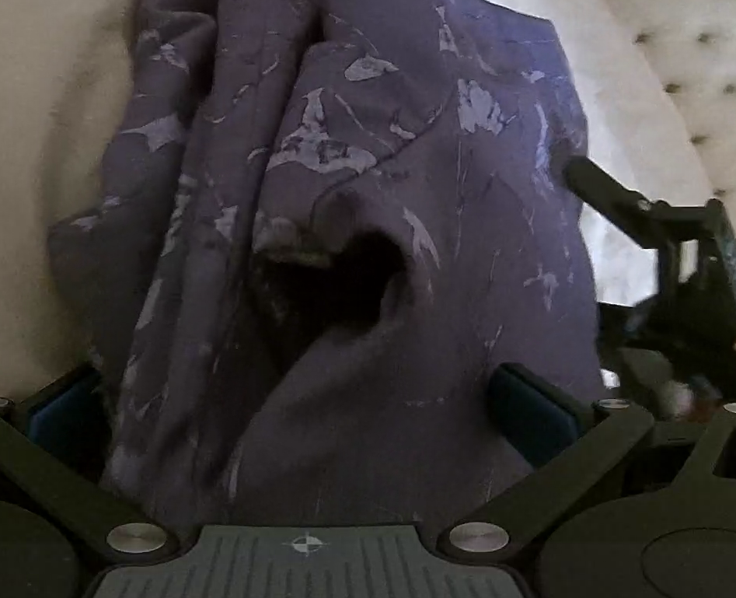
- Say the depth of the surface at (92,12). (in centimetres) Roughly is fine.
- 14cm
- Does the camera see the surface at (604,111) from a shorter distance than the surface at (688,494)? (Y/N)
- N
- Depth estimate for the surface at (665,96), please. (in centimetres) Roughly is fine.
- 126cm
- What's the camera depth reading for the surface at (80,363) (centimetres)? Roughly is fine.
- 11cm
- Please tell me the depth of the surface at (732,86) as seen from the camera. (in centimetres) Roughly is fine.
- 122cm
